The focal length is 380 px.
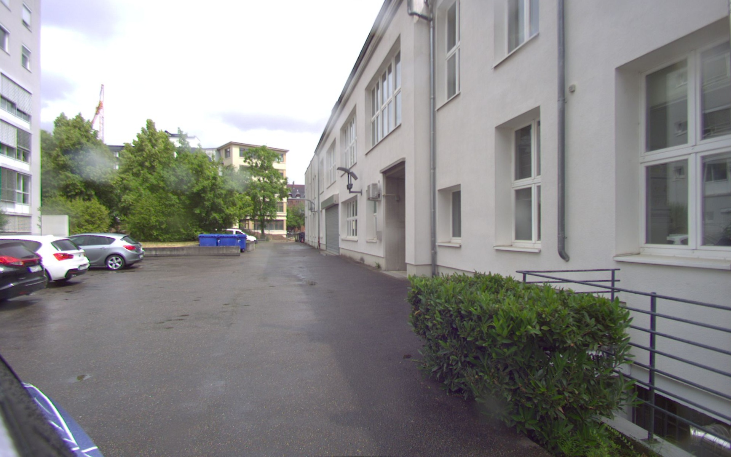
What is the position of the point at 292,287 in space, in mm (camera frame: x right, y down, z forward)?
(-1906, 1656, 10702)

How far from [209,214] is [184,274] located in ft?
54.7

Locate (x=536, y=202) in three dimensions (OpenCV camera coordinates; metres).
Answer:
(3.28, -0.45, 7.04)

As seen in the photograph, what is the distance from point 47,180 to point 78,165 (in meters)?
2.95

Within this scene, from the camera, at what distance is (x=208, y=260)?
67.8ft

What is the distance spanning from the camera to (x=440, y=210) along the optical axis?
408 inches

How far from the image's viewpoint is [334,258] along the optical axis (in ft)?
70.2

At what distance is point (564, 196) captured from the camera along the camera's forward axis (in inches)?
225

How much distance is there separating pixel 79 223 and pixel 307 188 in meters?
22.3

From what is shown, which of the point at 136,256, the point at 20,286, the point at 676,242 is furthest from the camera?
the point at 136,256

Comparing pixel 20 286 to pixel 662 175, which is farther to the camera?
pixel 20 286

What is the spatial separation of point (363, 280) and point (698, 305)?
8116mm

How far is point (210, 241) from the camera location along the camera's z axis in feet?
83.9

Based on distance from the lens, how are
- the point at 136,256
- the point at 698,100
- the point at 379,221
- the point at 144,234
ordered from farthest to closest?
the point at 144,234
the point at 136,256
the point at 379,221
the point at 698,100

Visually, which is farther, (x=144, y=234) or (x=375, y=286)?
(x=144, y=234)

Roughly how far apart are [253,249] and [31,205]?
1688 centimetres

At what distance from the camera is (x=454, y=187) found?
988 centimetres

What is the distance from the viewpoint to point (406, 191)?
1126 cm

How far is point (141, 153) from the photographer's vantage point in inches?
1738

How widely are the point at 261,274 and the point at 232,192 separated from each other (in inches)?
737

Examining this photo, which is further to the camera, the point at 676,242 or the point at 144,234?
the point at 144,234

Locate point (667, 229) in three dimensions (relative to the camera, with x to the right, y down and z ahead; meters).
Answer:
(4.31, 0.03, 5.32)

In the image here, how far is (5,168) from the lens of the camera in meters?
25.8
